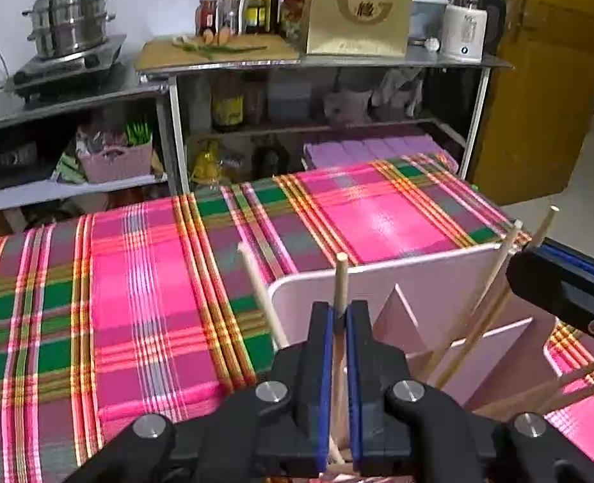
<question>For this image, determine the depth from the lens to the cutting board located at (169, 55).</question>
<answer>approx. 94.7 centimetres</answer>
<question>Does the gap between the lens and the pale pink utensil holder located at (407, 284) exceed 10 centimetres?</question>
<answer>yes</answer>
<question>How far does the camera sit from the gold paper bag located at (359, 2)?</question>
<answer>approx. 89.5 centimetres</answer>
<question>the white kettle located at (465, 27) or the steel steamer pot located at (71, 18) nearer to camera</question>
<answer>the steel steamer pot</answer>
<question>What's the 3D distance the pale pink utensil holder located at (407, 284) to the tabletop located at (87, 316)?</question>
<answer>approx. 29.3 centimetres</answer>
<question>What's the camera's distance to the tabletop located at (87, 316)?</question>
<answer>approx. 33.5 centimetres</answer>
